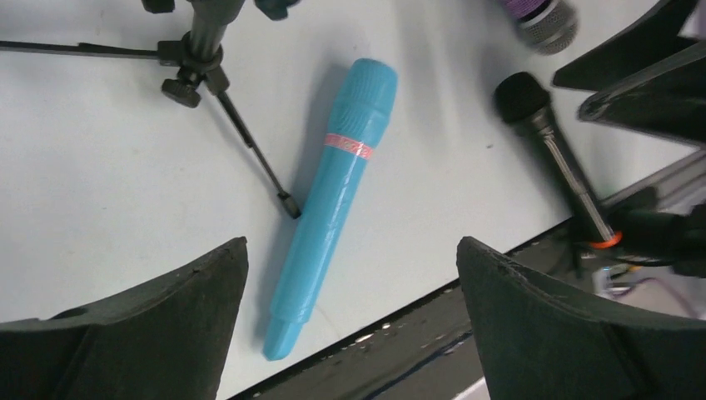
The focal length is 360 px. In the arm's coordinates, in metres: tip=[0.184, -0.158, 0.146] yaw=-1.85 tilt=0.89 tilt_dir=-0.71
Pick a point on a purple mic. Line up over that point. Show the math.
Purple mic: at (545, 18)
Going straight down, the gripper lands at: (268, 211)
Gap right in the picture ≈ 0.255 m
Gap up in the picture ≈ 0.174 m
Picture right, in the arm's axes = (cos(yaw), sin(yaw)) = (cos(-1.85), sin(-1.85)) = (-0.276, -0.961)
Picture up, in the arm's axes = (-sin(yaw), cos(yaw)) = (0.961, -0.276)
Move = gap right × picture right + gap up × picture up = 0.255 × (-0.276, -0.961) + 0.174 × (0.961, -0.276) = (0.097, -0.293) m
Target = tip + move = (0.184, -0.158) + (0.097, -0.293) = (0.281, -0.451) m
Length of the move = √(0.097² + (-0.293)²) = 0.309 m
Lined up already (within 0.02 m)? 0.309 ≥ 0.02, so no
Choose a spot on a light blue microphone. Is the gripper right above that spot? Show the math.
Light blue microphone: at (359, 120)
Going straight down, the gripper lands at: (268, 211)
Gap right in the picture ≈ 0.056 m
Gap up in the picture ≈ 0.066 m
Picture right, in the arm's axes = (cos(yaw), sin(yaw)) = (cos(-1.85), sin(-1.85)) = (-0.276, -0.961)
Picture up, in the arm's axes = (-sin(yaw), cos(yaw)) = (0.961, -0.276)
Move = gap right × picture right + gap up × picture up = 0.056 × (-0.276, -0.961) + 0.066 × (0.961, -0.276) = (0.048, -0.072) m
Target = tip + move = (0.184, -0.158) + (0.048, -0.072) = (0.232, -0.230) m
Length of the move = √(0.048² + (-0.072)²) = 0.087 m
Lined up (within 0.02 m)? 0.087 ≥ 0.02, so no
